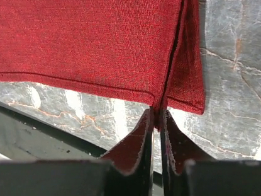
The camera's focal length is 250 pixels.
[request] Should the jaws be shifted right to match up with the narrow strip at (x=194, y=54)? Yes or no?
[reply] yes
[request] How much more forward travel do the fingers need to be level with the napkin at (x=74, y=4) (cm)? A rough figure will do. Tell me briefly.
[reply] Roughly 7 cm.
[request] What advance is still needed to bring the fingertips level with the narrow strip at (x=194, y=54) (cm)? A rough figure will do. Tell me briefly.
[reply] 3 cm or so.
